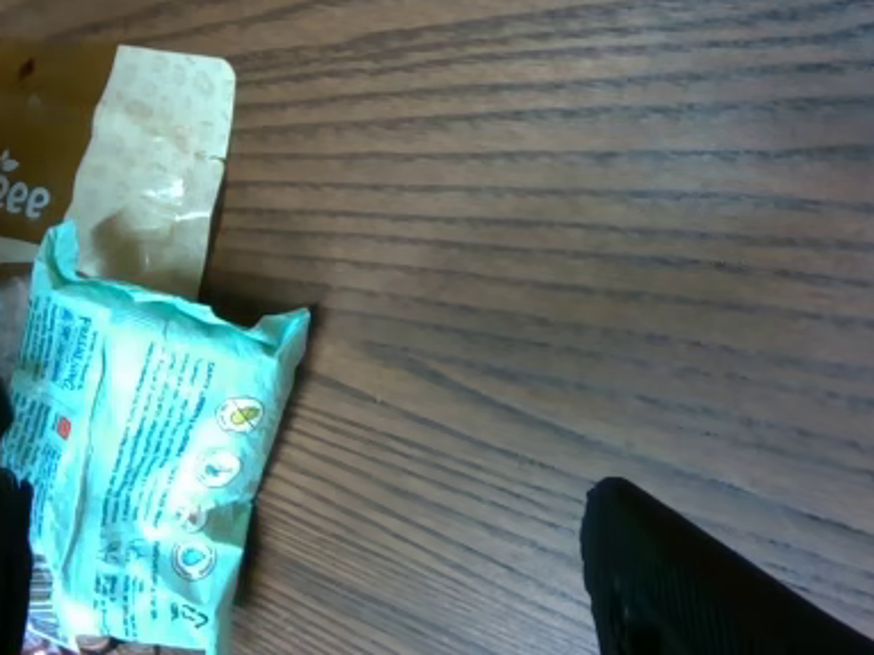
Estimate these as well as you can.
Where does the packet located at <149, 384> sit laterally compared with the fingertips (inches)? left 1.8 inches
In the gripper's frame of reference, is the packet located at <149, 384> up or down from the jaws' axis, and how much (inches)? down 1.5 inches
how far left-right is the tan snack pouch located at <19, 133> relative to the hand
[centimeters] left 9.7 centimeters
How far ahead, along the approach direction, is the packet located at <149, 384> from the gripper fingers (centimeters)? around 8.2 centimeters
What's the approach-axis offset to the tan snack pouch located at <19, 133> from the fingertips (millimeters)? around 150 millimeters
